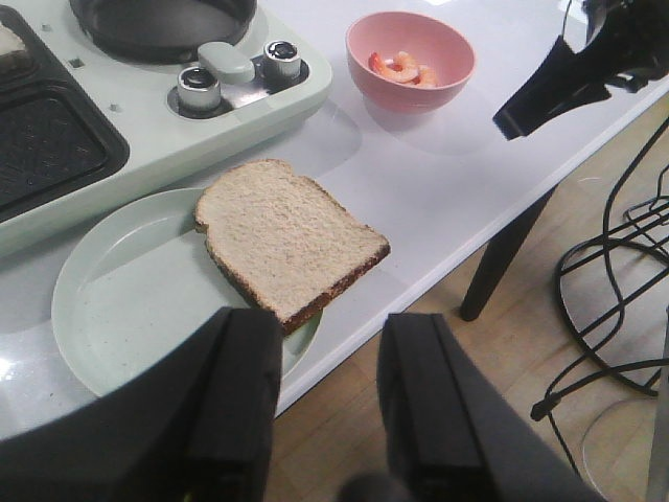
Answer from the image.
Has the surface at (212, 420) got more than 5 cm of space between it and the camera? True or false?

True.

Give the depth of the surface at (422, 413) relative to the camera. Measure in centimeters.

8 cm.

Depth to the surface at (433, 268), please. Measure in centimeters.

43 cm.

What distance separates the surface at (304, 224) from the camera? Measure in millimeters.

398 mm.

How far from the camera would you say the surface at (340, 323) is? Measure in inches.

15 in.

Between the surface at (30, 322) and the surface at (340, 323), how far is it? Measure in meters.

0.21 m.

